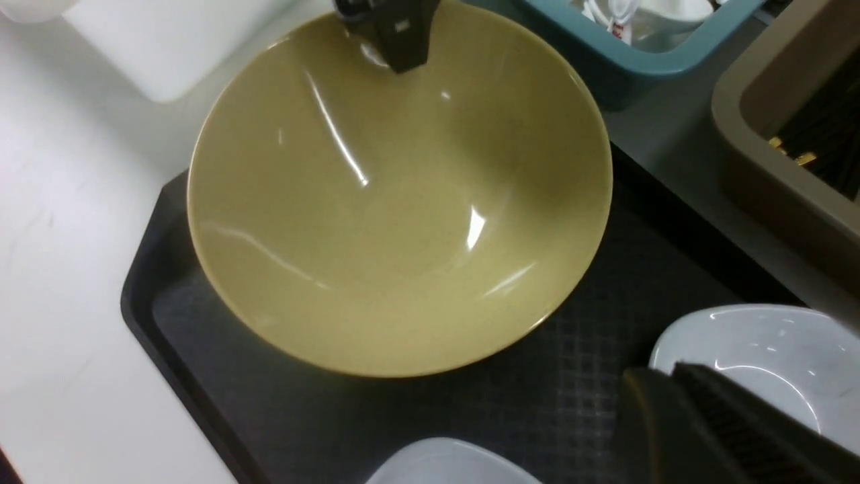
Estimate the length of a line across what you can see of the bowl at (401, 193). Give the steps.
Real span ≈ 20.9 cm
Edges: (189, 217), (610, 166)
Span in the image = √((610 - 189)² + (217 - 166)²) = 424 px
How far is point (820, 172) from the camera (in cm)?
38.9
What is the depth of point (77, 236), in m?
0.406
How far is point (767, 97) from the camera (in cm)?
36.0
